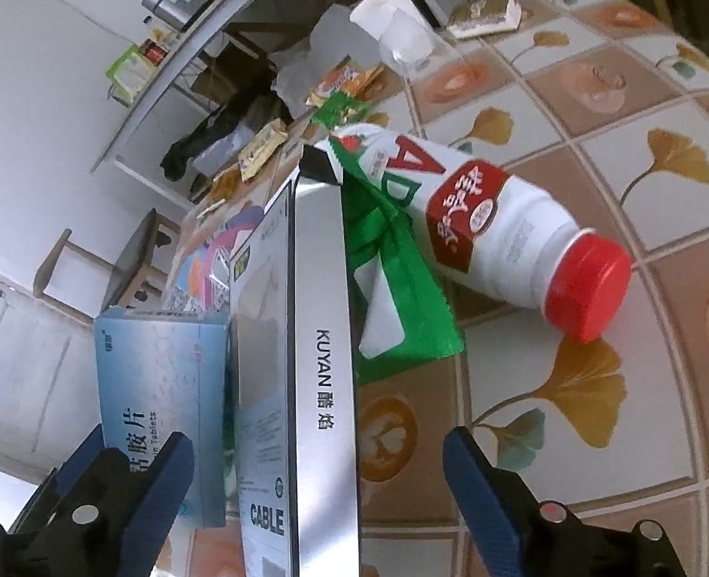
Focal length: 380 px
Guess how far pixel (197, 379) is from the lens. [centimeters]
Depth: 16.8 centimeters.
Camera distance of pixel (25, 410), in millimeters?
Looks like 1258 millimeters.
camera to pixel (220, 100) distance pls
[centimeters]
It's 169.2 centimeters away.
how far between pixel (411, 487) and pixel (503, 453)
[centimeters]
Around 4.5 centimeters.
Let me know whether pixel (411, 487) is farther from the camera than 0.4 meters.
no
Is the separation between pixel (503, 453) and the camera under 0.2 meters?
yes
